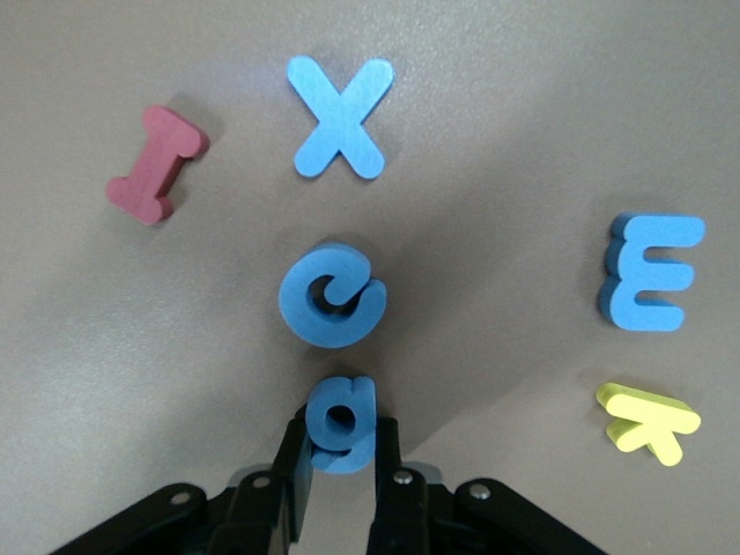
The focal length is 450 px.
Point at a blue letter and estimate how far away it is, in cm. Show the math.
Position in the image: (638, 231)
Edges: (606, 261), (692, 280)
Size in pixels = √((692 − 606)² + (280 − 261)²) = 88 px
Actual size ≈ 2.6 cm
Depth = focal length × actual size / size in pixels = 450 × 2.6 / 88 = 13.3 cm
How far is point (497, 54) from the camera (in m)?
0.127
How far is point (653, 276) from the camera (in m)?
0.138
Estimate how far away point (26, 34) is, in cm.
12.4
